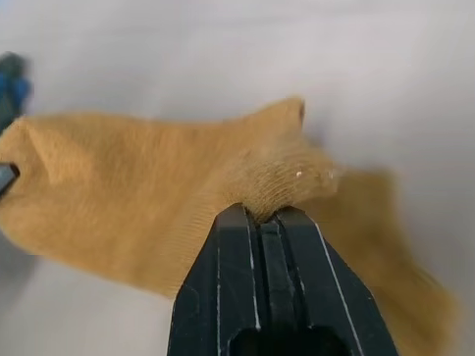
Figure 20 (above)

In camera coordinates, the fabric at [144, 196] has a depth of 157 mm.
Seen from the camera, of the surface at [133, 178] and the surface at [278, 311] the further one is the surface at [133, 178].
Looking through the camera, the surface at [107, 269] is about 156 mm away.
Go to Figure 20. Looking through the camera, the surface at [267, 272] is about 67 mm away.
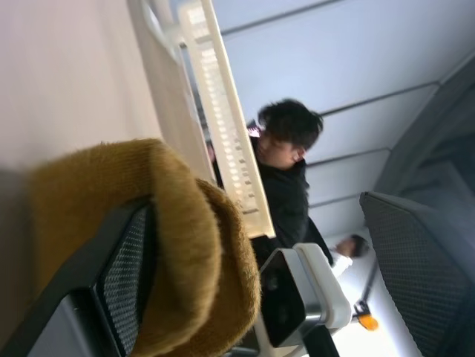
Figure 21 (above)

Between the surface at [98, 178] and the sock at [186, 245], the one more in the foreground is the sock at [186, 245].
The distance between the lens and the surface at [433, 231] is 65 mm.
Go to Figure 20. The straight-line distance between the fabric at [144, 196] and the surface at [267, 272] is 100 mm.
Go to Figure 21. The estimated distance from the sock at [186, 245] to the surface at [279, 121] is 927 mm.
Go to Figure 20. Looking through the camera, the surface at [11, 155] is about 169 mm away.
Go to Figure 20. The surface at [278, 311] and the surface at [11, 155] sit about 157 mm from each other.
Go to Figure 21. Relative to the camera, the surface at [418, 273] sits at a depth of 68 mm.
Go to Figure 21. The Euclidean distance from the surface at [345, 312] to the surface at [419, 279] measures 72 mm.
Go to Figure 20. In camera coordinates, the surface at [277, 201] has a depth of 89 mm.
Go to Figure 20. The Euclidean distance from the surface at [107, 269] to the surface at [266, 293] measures 111 mm.
